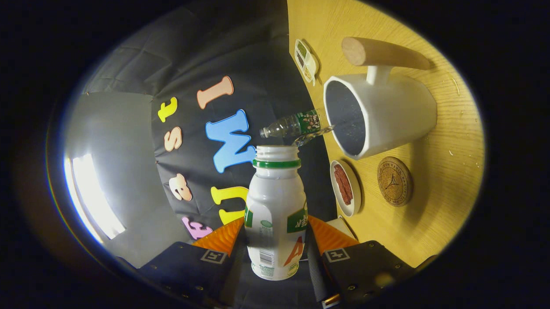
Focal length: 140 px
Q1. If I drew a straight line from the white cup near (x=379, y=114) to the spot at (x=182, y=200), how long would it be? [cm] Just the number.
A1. 115.9

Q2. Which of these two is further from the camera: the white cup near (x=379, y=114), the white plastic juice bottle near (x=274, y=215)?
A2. white plastic juice bottle

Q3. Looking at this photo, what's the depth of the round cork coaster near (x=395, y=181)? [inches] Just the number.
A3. 6.2

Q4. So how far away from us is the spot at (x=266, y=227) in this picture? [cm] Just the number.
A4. 9.4

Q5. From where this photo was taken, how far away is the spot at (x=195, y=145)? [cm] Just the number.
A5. 79.9

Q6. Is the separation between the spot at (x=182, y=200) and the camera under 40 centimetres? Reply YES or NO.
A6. NO

